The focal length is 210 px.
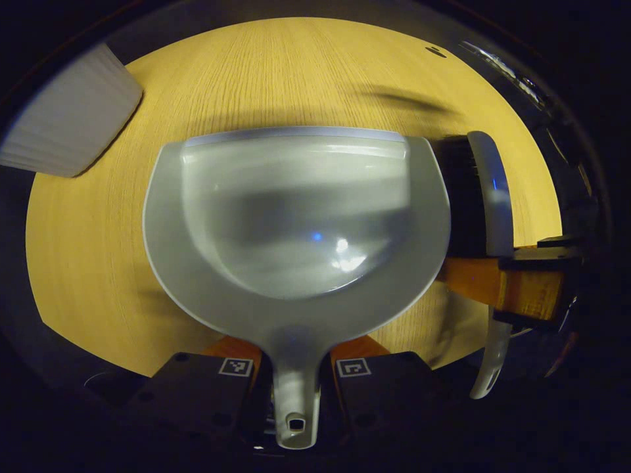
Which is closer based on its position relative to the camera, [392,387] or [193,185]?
[392,387]

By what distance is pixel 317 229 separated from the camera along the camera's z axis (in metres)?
0.13

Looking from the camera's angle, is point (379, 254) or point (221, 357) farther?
point (379, 254)

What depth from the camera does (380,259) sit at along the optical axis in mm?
135

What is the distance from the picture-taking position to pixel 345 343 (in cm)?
9.2

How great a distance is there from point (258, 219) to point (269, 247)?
0.02m

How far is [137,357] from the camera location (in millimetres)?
119

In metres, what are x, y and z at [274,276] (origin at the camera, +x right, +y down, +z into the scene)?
(-0.026, 0.028, 0.128)

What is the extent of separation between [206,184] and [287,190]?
0.178 ft

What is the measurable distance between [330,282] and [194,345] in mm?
124

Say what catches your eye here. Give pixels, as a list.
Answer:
- ribbed white bin (71, 118)
- dustpan (295, 217)
- broom (489, 197)
- desk (91, 263)

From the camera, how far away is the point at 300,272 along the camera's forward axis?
0.425 feet

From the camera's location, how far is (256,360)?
77 millimetres

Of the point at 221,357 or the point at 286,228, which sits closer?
the point at 221,357

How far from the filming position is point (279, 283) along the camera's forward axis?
128 mm

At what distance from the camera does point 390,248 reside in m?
0.14

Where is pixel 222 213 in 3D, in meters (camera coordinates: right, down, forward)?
(-0.059, -0.017, 0.124)

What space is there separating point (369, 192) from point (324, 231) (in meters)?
0.04
